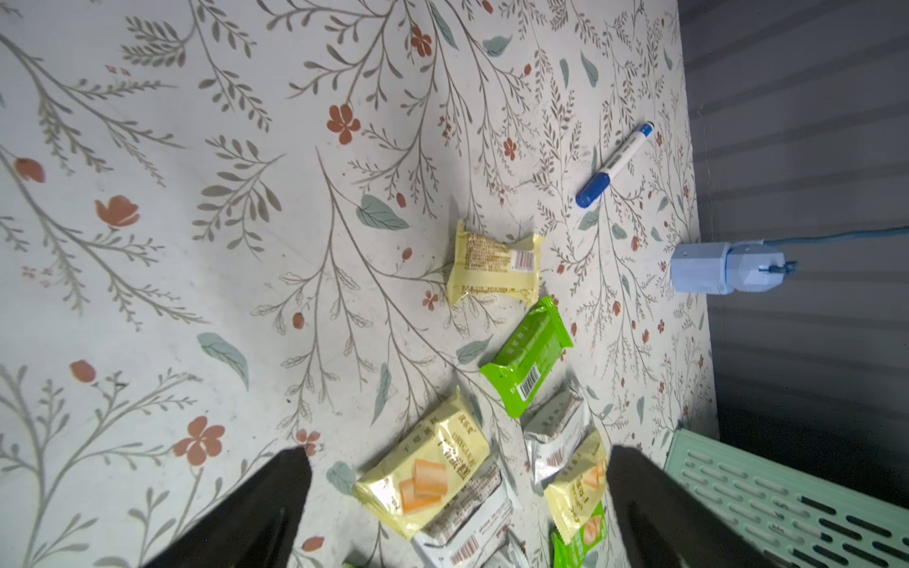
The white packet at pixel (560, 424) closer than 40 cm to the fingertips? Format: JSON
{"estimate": true}
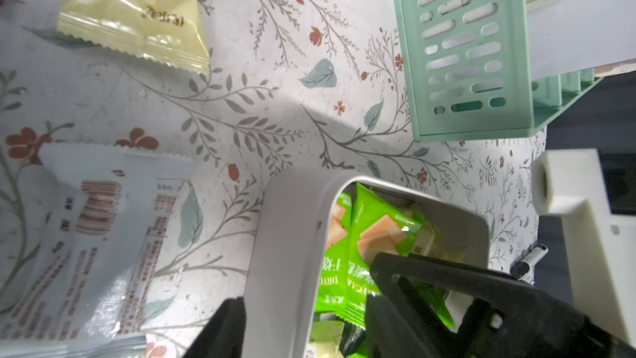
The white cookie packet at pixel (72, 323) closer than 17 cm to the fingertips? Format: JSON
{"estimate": true}
